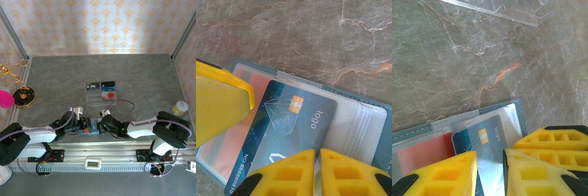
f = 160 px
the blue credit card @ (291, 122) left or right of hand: left
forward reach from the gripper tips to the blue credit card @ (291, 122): 17 mm
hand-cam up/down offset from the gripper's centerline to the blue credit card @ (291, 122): up 13 mm
